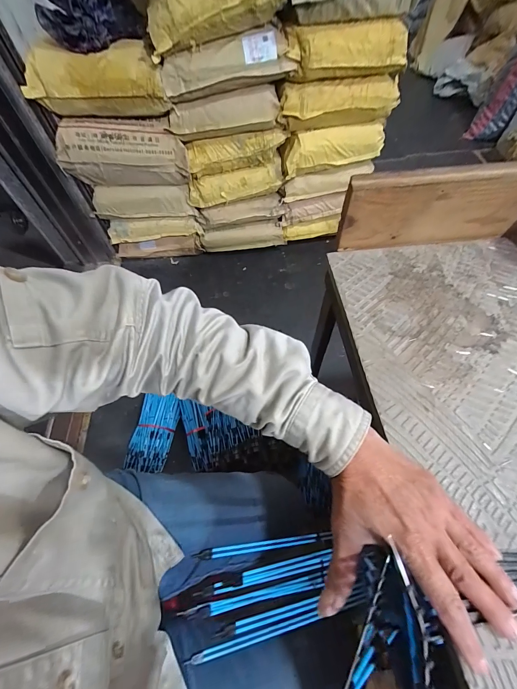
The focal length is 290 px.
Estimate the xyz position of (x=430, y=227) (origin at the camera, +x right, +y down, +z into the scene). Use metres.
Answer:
(0.233, -0.159, 0.390)

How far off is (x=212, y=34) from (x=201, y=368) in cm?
110.1

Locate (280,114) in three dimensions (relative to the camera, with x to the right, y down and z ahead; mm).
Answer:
(77, -823, 1026)

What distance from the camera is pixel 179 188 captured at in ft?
3.91

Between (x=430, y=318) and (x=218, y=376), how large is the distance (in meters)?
0.27

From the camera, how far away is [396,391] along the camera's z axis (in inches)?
11.77

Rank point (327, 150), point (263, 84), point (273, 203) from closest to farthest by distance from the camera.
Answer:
point (263, 84) < point (327, 150) < point (273, 203)

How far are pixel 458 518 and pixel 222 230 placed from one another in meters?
1.38

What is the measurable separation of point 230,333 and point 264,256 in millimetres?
1254

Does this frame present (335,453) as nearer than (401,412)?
Yes

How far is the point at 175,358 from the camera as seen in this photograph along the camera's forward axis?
250 millimetres

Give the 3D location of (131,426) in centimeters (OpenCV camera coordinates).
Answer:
(-48.2, 31.1, 108.7)

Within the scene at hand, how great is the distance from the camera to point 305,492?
727mm

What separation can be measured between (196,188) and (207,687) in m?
1.38

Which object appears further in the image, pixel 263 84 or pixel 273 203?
pixel 273 203

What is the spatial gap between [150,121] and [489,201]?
3.603ft

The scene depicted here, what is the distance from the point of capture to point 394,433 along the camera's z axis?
279 mm

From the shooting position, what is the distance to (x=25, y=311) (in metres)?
0.17

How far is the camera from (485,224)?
0.39 metres

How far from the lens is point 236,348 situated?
0.810ft

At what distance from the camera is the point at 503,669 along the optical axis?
0.645 feet

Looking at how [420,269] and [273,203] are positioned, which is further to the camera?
[273,203]

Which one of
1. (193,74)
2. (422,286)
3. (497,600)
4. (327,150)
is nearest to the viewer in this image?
(497,600)
